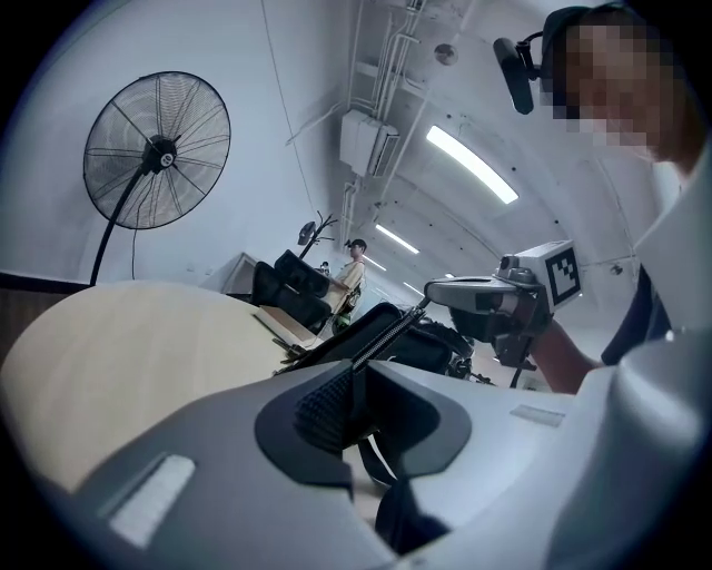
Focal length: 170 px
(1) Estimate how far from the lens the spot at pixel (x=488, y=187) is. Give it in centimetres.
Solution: Roughly 145.7 cm from the viewpoint.
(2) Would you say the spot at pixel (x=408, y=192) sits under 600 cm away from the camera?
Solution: Yes
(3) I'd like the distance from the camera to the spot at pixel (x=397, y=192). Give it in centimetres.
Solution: Estimated at 337.2 cm.
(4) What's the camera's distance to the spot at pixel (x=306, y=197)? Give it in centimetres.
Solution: Roughly 262.5 cm.
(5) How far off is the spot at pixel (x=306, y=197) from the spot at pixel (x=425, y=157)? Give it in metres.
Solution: It comes to 2.039 m.
